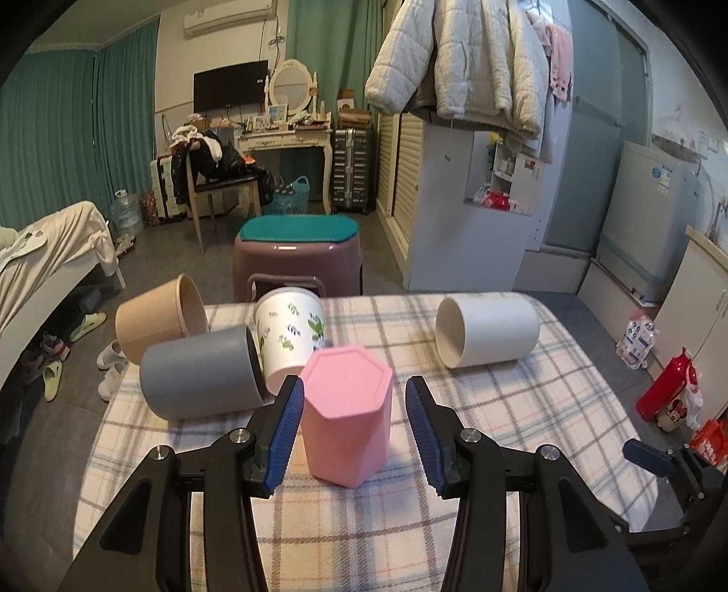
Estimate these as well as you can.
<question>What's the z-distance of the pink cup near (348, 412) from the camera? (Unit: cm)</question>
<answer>13.1</answer>
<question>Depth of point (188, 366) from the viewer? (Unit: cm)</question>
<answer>18.5</answer>
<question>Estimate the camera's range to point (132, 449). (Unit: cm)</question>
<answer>17.3</answer>
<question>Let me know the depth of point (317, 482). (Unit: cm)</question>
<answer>18.1</answer>
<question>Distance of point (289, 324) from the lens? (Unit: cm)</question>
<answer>23.4</answer>
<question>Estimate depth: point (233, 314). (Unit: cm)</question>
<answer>33.5</answer>
